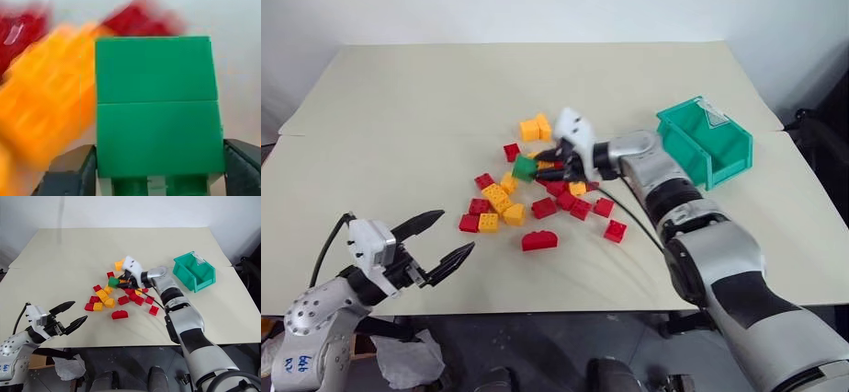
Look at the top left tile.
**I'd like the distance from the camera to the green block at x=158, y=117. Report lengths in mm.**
99 millimeters

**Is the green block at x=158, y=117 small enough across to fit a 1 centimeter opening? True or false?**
false

